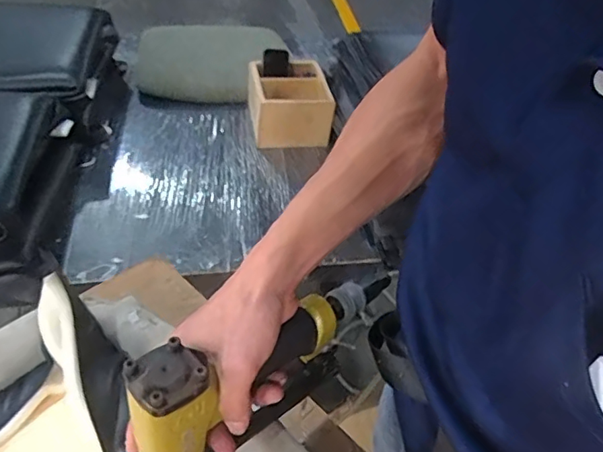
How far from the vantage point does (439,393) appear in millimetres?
360

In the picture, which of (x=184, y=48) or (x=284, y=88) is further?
(x=184, y=48)

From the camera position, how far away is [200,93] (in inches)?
61.66

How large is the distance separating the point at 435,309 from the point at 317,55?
154.3 centimetres

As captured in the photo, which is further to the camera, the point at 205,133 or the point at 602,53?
the point at 205,133

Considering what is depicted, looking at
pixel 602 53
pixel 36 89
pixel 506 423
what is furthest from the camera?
pixel 36 89

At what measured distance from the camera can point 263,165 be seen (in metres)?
1.326

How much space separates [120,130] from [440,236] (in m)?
1.187

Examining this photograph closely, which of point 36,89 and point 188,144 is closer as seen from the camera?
point 36,89

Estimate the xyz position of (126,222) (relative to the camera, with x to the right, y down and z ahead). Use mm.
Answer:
(-381, -8, 1135)

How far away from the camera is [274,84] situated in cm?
134.4

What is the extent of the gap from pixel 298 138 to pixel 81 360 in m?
0.990

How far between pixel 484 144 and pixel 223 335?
0.207 meters

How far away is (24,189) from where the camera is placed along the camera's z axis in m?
0.973

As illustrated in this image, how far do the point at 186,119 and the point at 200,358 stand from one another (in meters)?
1.164

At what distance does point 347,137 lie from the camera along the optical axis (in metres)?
0.415

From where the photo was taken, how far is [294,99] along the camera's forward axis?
132.5cm

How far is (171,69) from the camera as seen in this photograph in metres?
1.578

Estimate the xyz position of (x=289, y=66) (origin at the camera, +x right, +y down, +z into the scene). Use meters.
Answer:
(-0.031, -0.423, 1.383)

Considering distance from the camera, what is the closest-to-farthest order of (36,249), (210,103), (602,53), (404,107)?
(602,53)
(404,107)
(36,249)
(210,103)

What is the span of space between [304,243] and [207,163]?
38.20 inches

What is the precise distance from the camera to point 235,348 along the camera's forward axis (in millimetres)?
350

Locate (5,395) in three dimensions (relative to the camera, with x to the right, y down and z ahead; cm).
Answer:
(-27.2, 15.5, 47.9)
